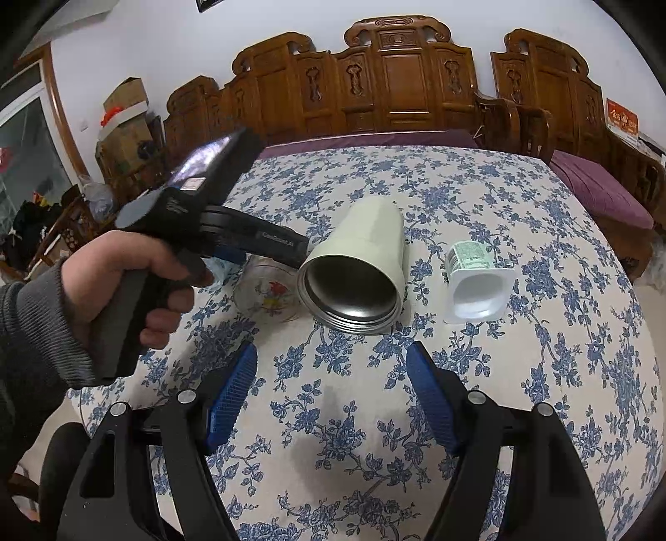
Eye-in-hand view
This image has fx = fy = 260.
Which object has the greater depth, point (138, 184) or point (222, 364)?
Point (138, 184) lies farther out.

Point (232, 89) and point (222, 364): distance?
Straight line: 164.6 cm.

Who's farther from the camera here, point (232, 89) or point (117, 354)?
Point (232, 89) is deeper.

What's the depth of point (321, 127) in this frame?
Roughly 117.7 cm from the viewpoint.

